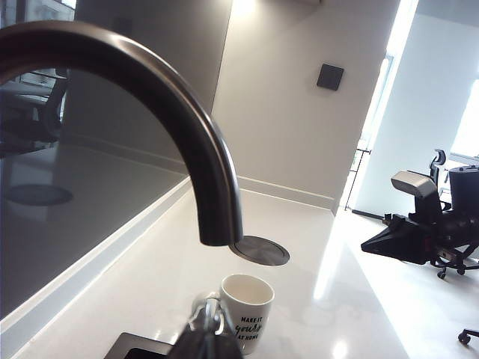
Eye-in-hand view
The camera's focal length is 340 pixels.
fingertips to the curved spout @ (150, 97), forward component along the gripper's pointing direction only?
~9.7 centimeters.
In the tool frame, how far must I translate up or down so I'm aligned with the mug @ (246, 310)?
33.3 centimeters down.
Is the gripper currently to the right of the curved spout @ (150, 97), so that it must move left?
Yes.
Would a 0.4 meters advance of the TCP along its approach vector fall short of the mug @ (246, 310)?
No.
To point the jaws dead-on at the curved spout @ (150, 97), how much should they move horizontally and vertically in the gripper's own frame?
3.8 centimeters to the left; 3.5 centimeters up.
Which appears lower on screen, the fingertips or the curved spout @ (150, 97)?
The fingertips.
